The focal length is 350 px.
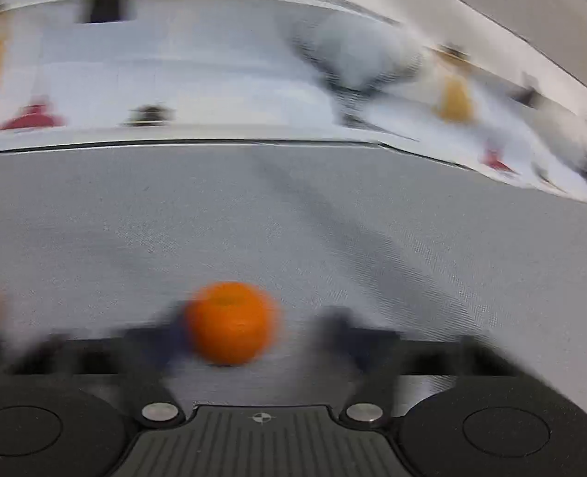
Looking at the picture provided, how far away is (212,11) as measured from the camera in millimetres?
311

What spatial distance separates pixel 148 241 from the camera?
0.591 feet

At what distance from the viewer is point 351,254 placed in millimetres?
206

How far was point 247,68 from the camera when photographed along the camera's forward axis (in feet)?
1.16

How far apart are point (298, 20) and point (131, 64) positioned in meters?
0.19

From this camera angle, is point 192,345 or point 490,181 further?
point 490,181

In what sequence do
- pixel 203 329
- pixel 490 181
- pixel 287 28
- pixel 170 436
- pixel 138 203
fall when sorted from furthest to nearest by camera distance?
pixel 490 181
pixel 287 28
pixel 138 203
pixel 203 329
pixel 170 436

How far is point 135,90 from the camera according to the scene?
0.32 meters

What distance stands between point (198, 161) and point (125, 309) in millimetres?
149

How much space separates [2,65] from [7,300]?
338 mm

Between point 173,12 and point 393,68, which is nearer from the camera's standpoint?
point 173,12

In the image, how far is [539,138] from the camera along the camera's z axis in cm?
49.2

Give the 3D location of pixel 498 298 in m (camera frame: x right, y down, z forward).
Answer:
(0.135, 0.039, 0.198)

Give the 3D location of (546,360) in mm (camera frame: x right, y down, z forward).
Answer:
(155, 73, 159)

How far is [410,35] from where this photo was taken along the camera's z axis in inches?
14.58

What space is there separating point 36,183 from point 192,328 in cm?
18.1

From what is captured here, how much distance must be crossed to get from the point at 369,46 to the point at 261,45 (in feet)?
0.42

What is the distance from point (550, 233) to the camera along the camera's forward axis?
0.30m

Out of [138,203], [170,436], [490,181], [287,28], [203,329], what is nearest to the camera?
[170,436]

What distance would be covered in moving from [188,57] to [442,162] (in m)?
0.31

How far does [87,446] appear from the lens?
42 mm

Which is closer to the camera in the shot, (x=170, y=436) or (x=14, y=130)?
(x=170, y=436)

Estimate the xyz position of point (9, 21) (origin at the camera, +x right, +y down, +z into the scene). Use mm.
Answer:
(-330, -259, 242)
